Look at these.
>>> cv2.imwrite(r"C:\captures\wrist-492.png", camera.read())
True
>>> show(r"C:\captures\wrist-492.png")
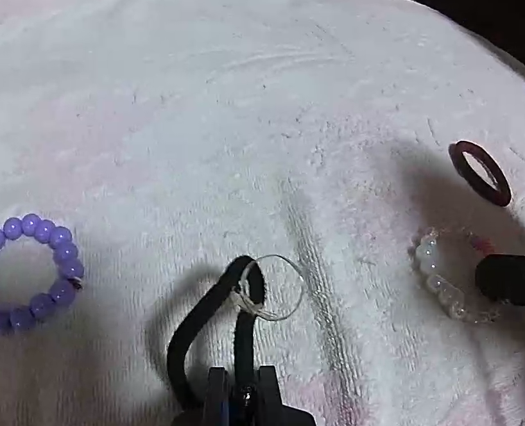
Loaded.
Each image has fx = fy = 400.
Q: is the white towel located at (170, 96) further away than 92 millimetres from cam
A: yes
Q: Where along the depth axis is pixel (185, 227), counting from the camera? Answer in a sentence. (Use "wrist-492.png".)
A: I'd say 160 millimetres.
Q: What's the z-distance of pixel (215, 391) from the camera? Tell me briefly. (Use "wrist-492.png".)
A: 98 millimetres.
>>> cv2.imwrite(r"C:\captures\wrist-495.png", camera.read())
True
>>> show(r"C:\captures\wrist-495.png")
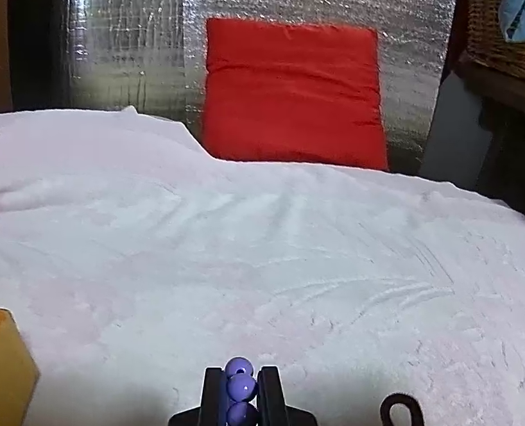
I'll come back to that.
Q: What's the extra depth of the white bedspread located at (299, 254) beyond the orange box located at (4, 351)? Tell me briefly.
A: By about 227 millimetres.
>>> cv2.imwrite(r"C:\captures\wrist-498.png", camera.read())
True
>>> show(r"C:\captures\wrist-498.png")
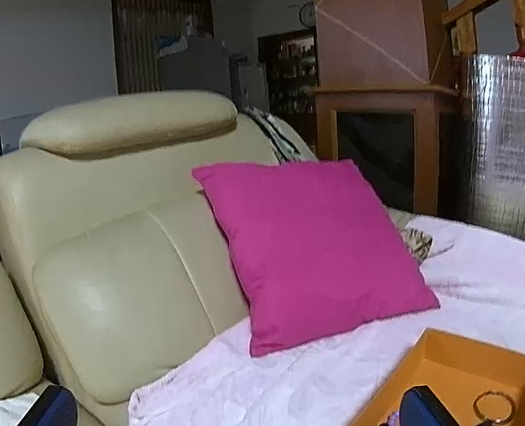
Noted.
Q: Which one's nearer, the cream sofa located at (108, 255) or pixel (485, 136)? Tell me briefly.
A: The cream sofa located at (108, 255), I think.
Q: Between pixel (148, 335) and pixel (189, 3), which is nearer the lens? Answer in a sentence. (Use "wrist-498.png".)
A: It's pixel (148, 335).
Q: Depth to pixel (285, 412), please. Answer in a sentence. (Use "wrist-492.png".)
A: The camera is 91 millimetres from pixel (285, 412).
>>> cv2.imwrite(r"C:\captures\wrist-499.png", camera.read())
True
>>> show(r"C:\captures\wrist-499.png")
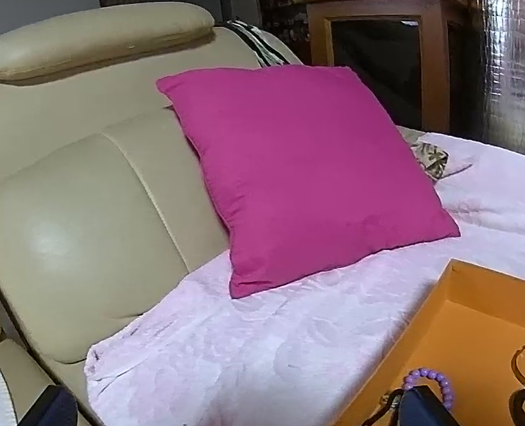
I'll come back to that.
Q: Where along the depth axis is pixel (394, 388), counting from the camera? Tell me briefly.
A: Looks like 334 millimetres.
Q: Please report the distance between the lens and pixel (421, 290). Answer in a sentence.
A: It's 484 millimetres away.
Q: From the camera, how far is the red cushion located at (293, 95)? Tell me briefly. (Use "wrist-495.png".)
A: Somewhere near 808 millimetres.
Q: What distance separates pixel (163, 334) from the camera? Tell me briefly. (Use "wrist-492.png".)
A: Close to 128 millimetres.
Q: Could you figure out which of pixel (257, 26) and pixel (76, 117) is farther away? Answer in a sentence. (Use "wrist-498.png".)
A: It would be pixel (257, 26).
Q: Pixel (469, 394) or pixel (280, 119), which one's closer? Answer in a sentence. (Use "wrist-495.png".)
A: It looks like pixel (469, 394) is nearer.
